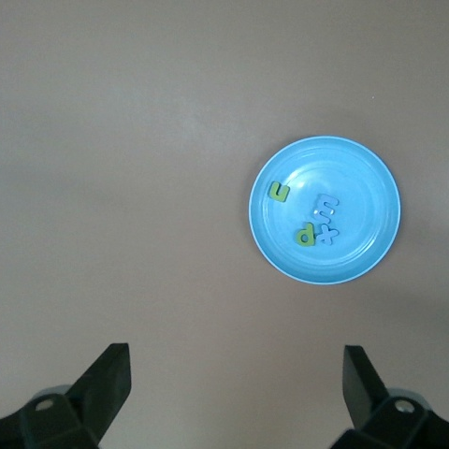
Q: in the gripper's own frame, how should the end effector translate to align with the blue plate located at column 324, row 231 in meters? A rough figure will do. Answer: 0.10 m to the right; 0.03 m up
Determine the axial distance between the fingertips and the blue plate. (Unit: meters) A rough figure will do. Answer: 0.34 m
